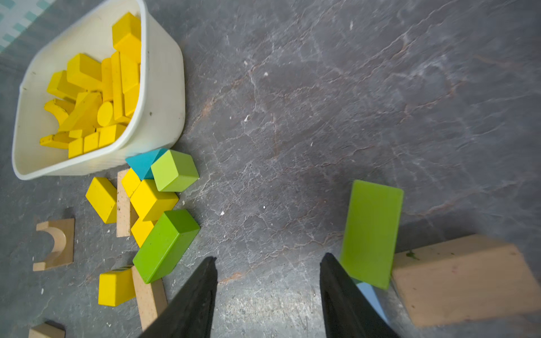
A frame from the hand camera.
If the image were spun a whole turn in its own plane, would the long green block at pixel x=165, y=244 lie to the left or right of the tan arch? -> right
Suppose the tan arch and a cup placed at the exact middle of the image trade positions. Which way does the tan arch travel, left or right? -> right
False or true: from the camera, it is false that the teal block at pixel x=143, y=164 is left of the big tan block at pixel x=465, y=280? -> false
If both were identical tools, which would look smaller to this wrist camera, the big tan block at pixel x=465, y=280 or the tan arch? -> the tan arch
Which side of the teal block at pixel x=143, y=164, right or left from the camera's view, can a gripper come in from sideways with no risk of bumping the big tan block at pixel x=465, y=280? -> left
Would the big tan block at pixel x=465, y=280 need a longer hook than the pale green cube at pixel x=174, y=171 to pull it in to the camera? -> no
